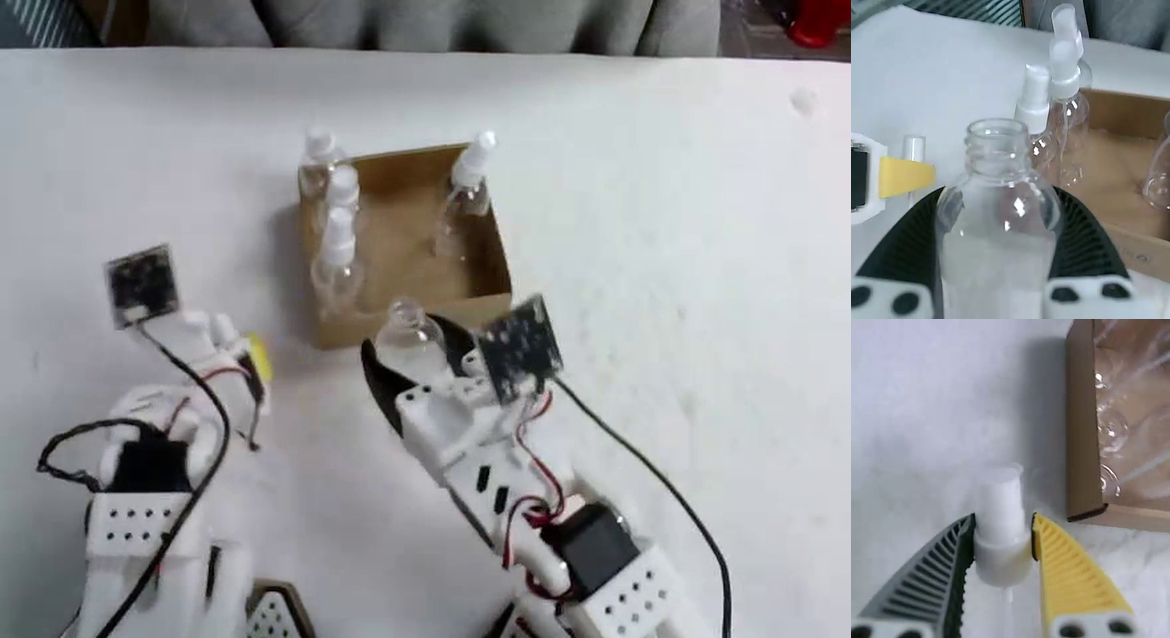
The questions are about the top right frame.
<question>I need to know if the brown cardboard box @ (1148,248) is closer than 30 centimetres to the camera. Yes or no?</question>
<answer>Yes</answer>
<question>Taking depth into account, what's the distance between the brown cardboard box @ (1148,248) and the spot at pixel (1070,90), in cm? Number only.</question>
<answer>13.6</answer>
<question>Quick one: depth of the spot at pixel (938,75), in cm? Number only.</question>
<answer>56.2</answer>
<question>Camera distance of the spot at pixel (1070,90), in cm? Number only.</question>
<answer>24.2</answer>
